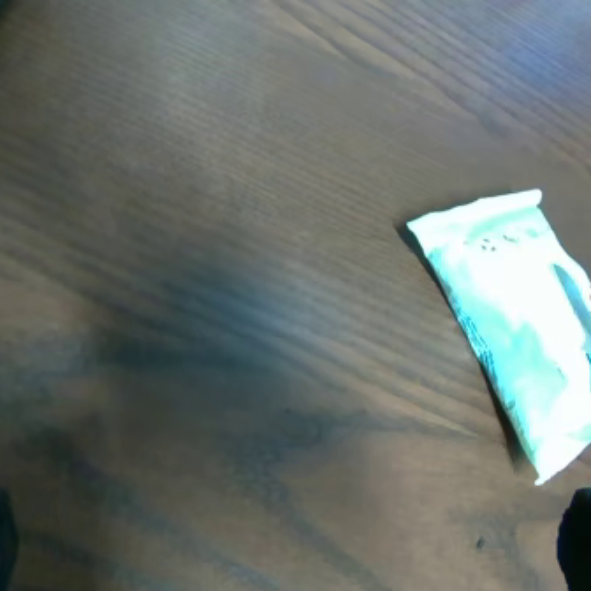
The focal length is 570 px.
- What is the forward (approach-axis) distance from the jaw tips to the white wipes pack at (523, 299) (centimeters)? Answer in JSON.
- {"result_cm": 15.4}
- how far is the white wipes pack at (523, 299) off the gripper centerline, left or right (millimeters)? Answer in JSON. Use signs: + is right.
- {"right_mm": 104}
